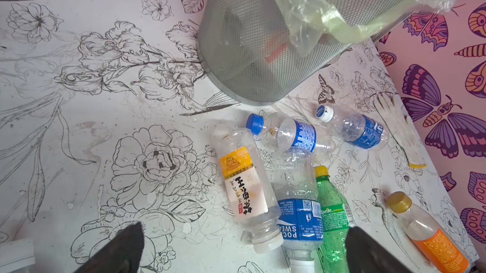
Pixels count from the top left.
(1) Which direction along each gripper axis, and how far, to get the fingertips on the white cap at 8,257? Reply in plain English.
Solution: 7.2 inches left, 3.0 inches down and 1.5 inches forward, relative to the hand.
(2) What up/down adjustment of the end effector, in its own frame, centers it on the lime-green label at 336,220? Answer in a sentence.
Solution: The gripper's vertical error to the lime-green label at 336,220, expressed in its own frame, is 7.0 inches down.
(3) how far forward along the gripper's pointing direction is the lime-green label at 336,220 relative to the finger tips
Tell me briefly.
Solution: Around 5.9 inches forward.
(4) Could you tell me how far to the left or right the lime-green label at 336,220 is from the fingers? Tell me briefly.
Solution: From here, 5.3 inches right.
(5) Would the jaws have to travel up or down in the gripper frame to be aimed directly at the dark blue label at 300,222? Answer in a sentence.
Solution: In the gripper frame, pointing straight at the dark blue label at 300,222 requires the gripper to move down.
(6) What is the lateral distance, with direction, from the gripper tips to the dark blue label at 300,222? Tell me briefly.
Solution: Close to 2.9 inches right.
